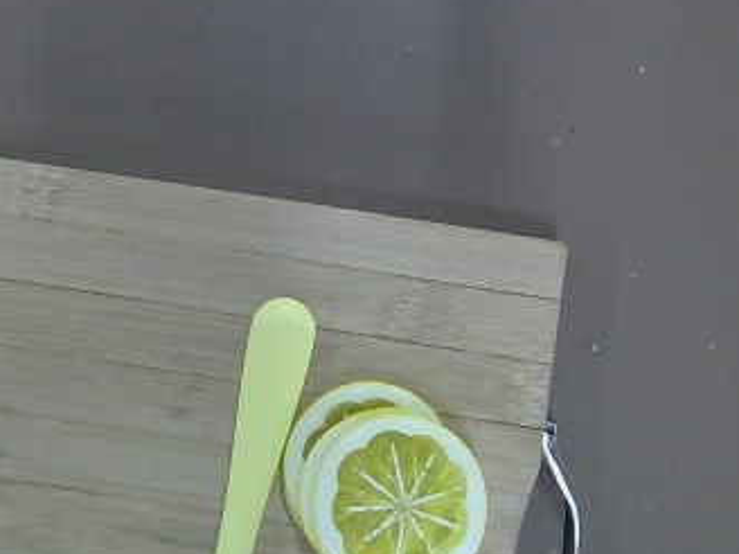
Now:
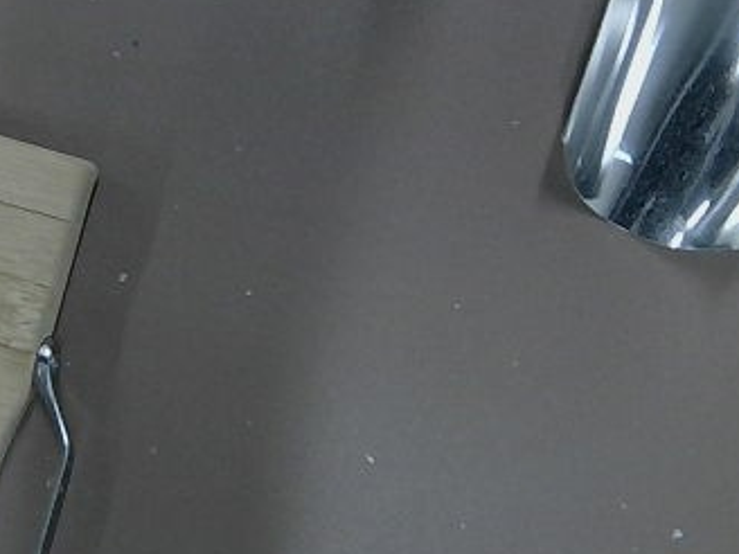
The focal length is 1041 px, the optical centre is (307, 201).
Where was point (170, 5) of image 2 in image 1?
[599, 91]
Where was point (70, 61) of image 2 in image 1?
[514, 153]
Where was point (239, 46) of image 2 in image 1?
[669, 120]
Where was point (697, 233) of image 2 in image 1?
out of view
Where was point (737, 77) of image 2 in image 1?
out of view
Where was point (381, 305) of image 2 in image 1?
out of view
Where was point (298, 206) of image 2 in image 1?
out of view
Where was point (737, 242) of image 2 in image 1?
out of view
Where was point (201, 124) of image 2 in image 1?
[645, 196]
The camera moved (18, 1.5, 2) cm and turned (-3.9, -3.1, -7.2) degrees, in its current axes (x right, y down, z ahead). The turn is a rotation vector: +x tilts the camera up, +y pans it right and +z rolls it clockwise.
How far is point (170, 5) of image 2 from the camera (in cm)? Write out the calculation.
Same point in image 1: (599, 91)
Lens distortion: small
With the camera's turn undone = (599, 91) rotated by (3.9, 3.1, 7.2) degrees = (680, 59)
Parallax in x = 680 − 170 = 510 px
Pixels from centre = 680 − 307 = 373 px
Depth = (focal length × move right − pixels from centre × move ahead) / parallax = (1041 × 18 − 373 × 2) / 510 = (18738 − 746) / 510 = 17992 / 510 = 35.3 cm
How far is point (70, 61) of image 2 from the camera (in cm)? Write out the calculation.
Same point in image 1: (514, 153)
Lens distortion: small
With the camera's turn undone = (514, 153) rotated by (3.9, 3.1, 7.2) degrees = (583, 111)
Parallax in x = 583 − 70 = 513 px
Pixels from centre = 583 − 307 = 276 px
Depth = (focal length × move right − pixels from centre × move ahead) / parallax = (1041 × 18 − 276 × 2) / 513 = (18738 − 552) / 513 = 18186 / 513 = 35.5 cm
